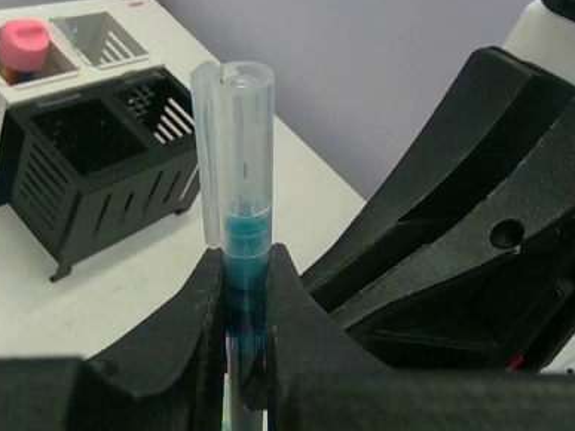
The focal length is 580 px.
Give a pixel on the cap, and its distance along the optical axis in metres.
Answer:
[235, 146], 0.106 metres

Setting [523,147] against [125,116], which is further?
[125,116]

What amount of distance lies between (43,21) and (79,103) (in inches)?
4.68

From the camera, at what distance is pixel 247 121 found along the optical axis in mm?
103

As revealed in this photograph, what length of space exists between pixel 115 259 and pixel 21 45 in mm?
223

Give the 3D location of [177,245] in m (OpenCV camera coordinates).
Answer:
(-0.121, 0.033, 0.639)

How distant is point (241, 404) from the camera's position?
0.496 ft

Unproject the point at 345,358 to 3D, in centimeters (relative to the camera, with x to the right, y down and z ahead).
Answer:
(0.8, 1.9, 7.8)

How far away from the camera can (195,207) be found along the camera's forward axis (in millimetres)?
688

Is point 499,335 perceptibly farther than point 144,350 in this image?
Yes

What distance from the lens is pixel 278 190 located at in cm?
77.8

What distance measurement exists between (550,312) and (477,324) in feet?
0.07

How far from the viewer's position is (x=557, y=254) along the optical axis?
6.53 inches

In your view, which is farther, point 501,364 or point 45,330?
point 45,330

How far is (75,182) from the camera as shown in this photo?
0.46 metres

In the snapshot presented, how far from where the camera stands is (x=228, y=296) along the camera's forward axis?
13.1 centimetres

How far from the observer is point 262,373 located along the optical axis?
0.14 m

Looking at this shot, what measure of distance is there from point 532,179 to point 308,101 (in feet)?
2.52
